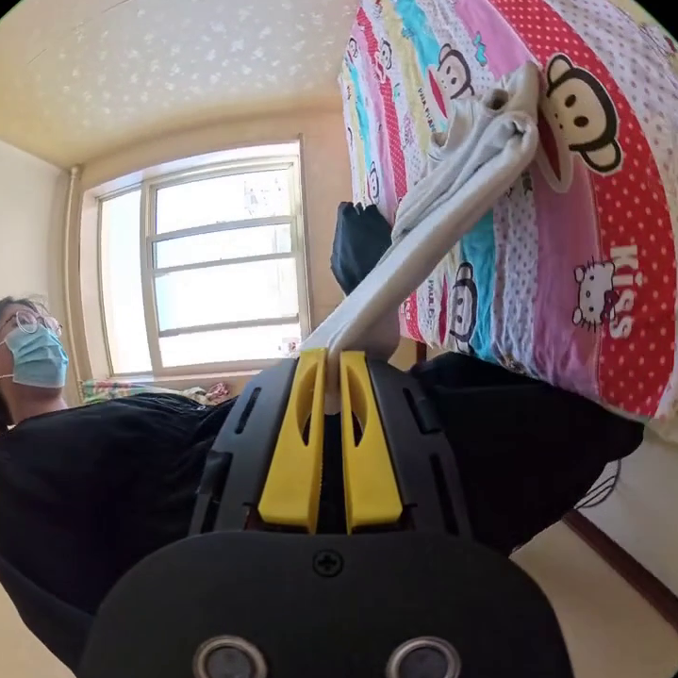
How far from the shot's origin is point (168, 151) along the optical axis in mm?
1602

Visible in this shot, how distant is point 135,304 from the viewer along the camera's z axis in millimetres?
2055

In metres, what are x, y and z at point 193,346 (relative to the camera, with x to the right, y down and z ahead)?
(-1.300, 0.052, 2.128)

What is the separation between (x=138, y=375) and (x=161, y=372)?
1.024ft

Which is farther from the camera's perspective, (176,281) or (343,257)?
(176,281)

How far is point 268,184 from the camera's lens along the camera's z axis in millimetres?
1992

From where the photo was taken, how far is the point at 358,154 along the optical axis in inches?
46.39

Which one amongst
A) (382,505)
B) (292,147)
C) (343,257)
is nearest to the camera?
(382,505)

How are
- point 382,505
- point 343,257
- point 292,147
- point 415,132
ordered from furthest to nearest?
point 292,147 → point 343,257 → point 415,132 → point 382,505

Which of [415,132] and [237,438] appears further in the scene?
[415,132]

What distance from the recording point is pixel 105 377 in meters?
2.031

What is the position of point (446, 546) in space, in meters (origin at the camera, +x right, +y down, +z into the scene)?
(0.024, 0.044, 0.043)

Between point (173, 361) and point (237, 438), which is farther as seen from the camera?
point (173, 361)

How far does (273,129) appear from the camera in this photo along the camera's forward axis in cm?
166.0

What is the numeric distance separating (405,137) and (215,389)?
2.059 metres

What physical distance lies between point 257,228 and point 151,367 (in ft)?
5.348

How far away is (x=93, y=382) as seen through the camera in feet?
5.932

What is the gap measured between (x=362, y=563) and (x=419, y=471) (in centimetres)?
3.1

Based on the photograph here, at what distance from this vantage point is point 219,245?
2.031 m

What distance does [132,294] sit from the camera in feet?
6.672

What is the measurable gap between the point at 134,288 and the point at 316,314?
1.813m

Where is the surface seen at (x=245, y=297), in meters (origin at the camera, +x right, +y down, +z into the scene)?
(-0.784, -0.357, 2.112)

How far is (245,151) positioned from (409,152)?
171.3 cm
